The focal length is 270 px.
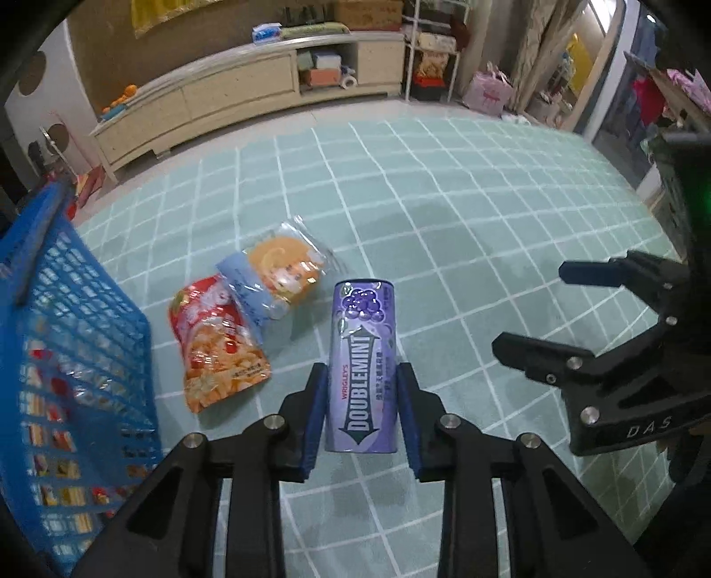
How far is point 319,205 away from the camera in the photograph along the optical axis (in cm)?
21.6

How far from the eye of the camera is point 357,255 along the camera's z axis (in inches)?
7.64

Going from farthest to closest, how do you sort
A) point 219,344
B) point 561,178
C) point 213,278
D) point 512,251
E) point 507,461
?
point 561,178 → point 512,251 → point 213,278 → point 219,344 → point 507,461

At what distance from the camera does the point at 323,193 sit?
0.733 ft

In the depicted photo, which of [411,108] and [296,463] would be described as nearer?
[296,463]

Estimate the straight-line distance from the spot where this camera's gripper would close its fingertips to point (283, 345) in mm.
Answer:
56

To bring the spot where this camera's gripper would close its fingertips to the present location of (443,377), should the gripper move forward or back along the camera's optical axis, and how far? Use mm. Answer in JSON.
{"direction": "forward", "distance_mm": 25}

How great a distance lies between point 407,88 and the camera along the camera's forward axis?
1177 mm

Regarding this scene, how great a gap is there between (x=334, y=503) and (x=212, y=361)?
108mm

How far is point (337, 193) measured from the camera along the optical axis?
0.734 feet

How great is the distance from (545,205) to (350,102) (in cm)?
135.9

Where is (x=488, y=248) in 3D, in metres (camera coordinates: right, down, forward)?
(0.104, -0.040, 0.202)

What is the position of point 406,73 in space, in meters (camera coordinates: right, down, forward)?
(0.257, -1.247, 1.119)

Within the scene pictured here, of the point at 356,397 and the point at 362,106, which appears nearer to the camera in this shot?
the point at 356,397

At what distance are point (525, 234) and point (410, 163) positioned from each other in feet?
0.43

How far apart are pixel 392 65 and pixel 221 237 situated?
4.909ft

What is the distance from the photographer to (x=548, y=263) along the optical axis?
0.653 feet

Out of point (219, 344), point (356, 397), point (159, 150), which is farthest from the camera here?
point (159, 150)

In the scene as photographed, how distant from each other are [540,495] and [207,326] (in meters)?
0.18

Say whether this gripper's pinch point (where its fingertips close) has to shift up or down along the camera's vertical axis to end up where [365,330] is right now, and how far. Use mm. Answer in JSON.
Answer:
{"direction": "up", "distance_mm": 22}

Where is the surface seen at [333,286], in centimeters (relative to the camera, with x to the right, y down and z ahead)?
(-1.8, -0.8, 18.2)

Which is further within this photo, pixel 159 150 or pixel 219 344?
pixel 159 150

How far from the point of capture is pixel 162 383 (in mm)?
145

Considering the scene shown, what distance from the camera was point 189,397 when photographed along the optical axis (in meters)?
0.13

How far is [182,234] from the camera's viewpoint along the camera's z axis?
0.20m

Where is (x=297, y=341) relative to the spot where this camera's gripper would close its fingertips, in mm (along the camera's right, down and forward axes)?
(-38, -8, 33)

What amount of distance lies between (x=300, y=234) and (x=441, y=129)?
0.827 ft
